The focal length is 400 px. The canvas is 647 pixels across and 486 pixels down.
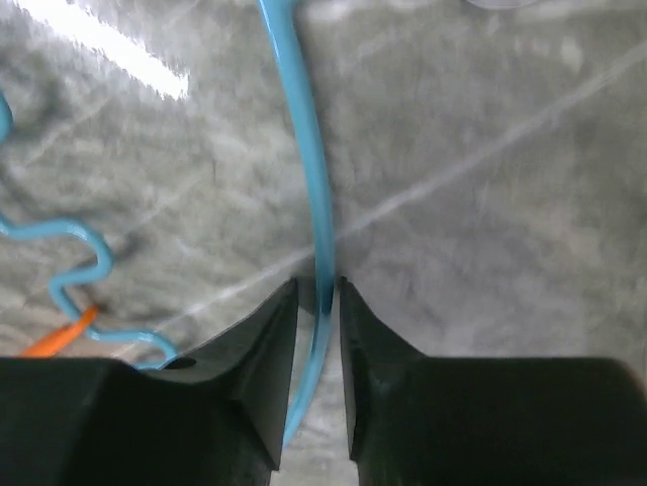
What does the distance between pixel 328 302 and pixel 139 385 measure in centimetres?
11.4

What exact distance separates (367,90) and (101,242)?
9.5 centimetres

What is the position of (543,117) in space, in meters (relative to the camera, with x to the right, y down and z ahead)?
(0.064, -0.037, 0.119)

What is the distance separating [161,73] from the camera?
0.358 feet

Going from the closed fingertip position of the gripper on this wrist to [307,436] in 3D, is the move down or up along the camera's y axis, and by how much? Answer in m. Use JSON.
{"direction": "down", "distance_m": 0.082}

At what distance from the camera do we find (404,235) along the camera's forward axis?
14.0 centimetres

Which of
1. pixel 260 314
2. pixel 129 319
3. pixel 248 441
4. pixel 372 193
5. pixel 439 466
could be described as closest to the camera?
pixel 439 466

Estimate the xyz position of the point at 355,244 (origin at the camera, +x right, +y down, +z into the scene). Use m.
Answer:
(0.009, 0.001, 0.141)

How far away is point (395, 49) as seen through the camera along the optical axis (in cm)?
10.8

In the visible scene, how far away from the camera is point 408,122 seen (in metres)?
0.118

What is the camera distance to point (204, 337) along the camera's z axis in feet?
0.536

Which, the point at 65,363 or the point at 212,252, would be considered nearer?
the point at 65,363

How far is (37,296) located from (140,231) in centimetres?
5.4

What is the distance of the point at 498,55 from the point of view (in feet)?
0.357

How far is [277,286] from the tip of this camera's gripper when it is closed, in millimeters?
15

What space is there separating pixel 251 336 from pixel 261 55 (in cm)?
7.4

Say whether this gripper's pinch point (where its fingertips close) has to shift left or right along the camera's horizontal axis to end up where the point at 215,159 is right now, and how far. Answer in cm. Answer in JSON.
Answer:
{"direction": "left", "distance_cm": 3.0}

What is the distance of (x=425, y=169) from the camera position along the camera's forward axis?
127 mm

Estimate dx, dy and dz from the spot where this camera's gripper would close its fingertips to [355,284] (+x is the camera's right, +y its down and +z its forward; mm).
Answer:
(14, -2, 1)

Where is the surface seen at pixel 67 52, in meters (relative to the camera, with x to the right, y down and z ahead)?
(-0.071, -0.051, 0.106)

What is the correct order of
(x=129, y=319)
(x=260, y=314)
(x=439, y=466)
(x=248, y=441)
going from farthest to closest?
(x=129, y=319) > (x=260, y=314) > (x=248, y=441) > (x=439, y=466)

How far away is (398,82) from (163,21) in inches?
2.55

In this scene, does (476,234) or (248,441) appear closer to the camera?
(248,441)

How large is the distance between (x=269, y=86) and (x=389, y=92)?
34mm

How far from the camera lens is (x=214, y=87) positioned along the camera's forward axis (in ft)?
0.366

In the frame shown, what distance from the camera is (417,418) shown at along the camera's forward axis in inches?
1.34
